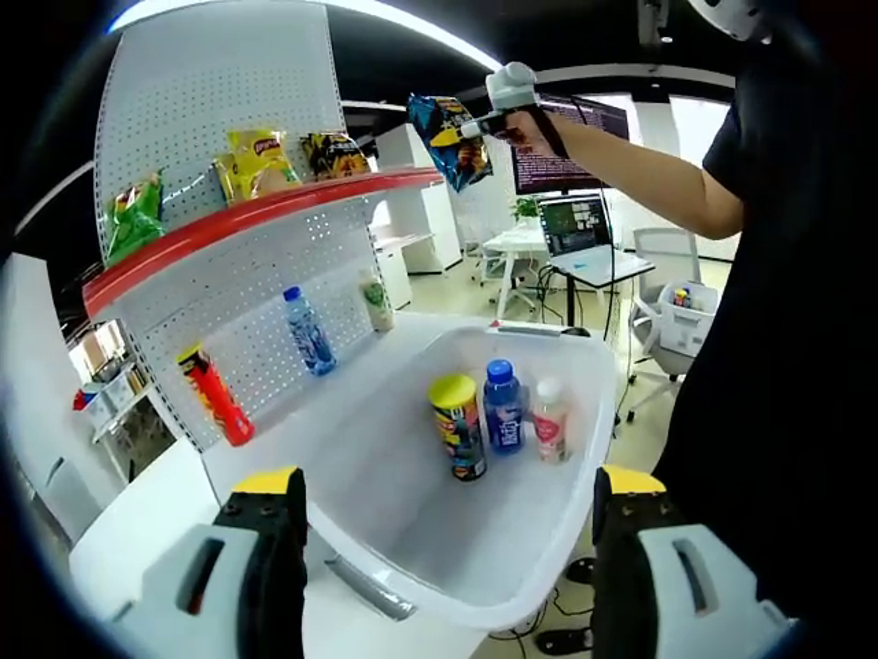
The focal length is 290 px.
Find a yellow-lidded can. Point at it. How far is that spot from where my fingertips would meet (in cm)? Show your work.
Where the fingertips would meet: pixel (442, 445), depth ≈ 12.4 cm
Yellow-lidded can: pixel (457, 426), depth ≈ 41.3 cm
Forward = object depth − fingertip depth = 41.3 − 12.4 = 28.9 cm
Right of the fingertips ≈ 1.6 cm
Down from the fingertips ≈ 8.6 cm
Total distance = √(forward² + right² + down²) = √(28.9² + 1.6² + 8.6²) = 30.2 cm
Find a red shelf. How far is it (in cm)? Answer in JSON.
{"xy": [247, 217], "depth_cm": 27.6}
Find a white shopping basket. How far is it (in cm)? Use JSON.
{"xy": [412, 536], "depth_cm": 39.9}
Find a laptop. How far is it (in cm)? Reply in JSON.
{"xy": [576, 227], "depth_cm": 97.6}
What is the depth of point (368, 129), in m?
3.735
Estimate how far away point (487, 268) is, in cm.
278.2
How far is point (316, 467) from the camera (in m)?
0.304
